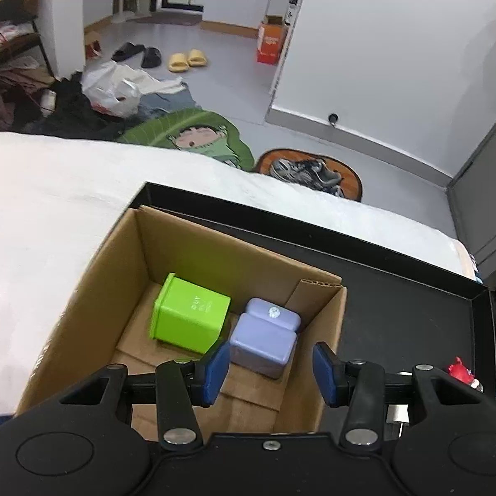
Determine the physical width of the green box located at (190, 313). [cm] roughly 5.3 cm
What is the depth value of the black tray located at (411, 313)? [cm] I'd say 32.6 cm.
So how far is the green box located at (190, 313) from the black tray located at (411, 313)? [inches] About 9.6 in, straight-line.
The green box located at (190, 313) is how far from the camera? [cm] 21.7 cm.
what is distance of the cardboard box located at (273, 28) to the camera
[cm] About 140.8 cm.
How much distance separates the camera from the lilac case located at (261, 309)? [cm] The depth is 23.9 cm.
